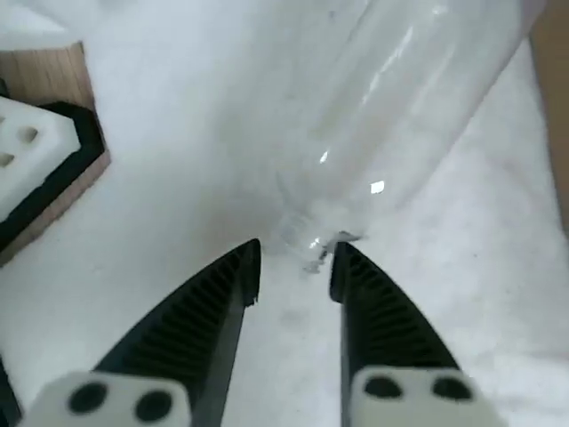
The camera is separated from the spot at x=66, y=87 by 14 cm.
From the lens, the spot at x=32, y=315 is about 14 cm away.
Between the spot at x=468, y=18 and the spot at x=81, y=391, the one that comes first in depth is the spot at x=81, y=391.
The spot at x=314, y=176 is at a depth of 14 cm.
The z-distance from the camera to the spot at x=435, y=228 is 15 cm.
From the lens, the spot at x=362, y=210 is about 14 cm away.
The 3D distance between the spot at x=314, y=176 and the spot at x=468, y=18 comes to 8 cm.
